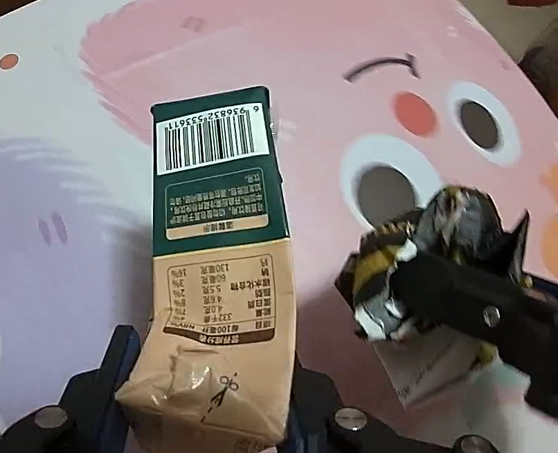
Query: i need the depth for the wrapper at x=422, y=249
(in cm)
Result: 13.6
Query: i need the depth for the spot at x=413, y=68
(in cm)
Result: 27.8
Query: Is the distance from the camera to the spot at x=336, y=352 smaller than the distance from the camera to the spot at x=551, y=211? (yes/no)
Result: Yes.
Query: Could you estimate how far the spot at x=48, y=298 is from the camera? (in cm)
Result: 16.8
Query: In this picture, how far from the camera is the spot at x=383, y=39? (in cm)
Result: 28.0
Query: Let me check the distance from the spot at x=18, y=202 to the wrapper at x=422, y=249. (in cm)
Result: 17.7
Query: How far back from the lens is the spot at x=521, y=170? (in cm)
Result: 27.4
